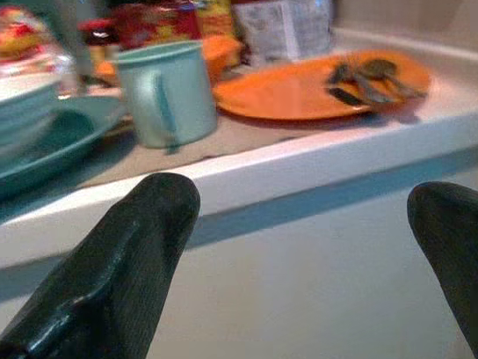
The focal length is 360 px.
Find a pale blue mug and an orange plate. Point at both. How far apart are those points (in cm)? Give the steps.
Pale blue mug: at (164, 78), depth ≈ 28.7 cm
Orange plate: at (258, 97), depth ≈ 39.5 cm
Offset across the image ≈ 7.0 cm
Depth offset = 39.5 - 28.7 = 10.8 cm
Total distance = sqrt(offset across the image^2 + depth offset^2) = sqrt(7.0^2 + 10.8^2) = 12.9 cm
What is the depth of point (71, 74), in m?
0.560
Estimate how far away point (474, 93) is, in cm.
32.4
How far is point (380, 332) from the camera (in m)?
0.427
